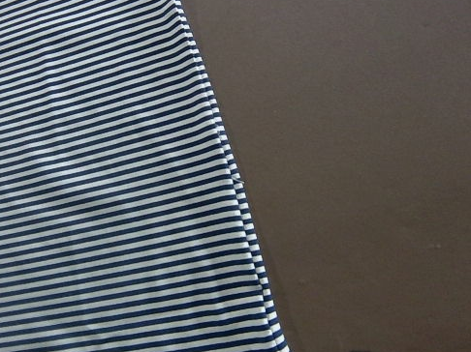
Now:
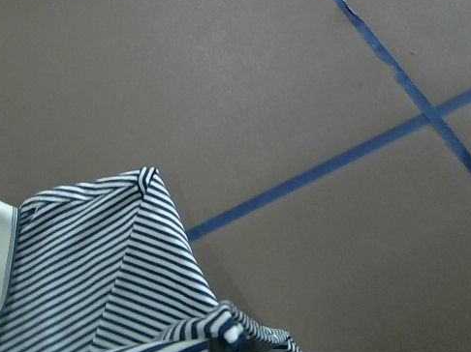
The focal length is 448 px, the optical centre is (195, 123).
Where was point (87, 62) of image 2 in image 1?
out of view
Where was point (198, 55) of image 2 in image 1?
out of view
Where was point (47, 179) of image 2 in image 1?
out of view
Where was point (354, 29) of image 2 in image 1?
out of view
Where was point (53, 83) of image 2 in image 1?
out of view
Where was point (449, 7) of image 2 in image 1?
out of view
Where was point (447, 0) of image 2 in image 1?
out of view
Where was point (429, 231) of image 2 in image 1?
out of view
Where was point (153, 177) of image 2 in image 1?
out of view
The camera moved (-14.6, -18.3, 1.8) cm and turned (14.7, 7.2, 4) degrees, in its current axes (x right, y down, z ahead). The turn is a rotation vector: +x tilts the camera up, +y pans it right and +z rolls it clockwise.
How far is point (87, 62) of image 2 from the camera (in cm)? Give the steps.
In image 1: out of view, so can't triangulate
Estimated depth ≈ 45.2 cm
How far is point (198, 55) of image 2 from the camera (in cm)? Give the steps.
In image 1: out of view, so can't triangulate
Estimated depth ≈ 43.5 cm
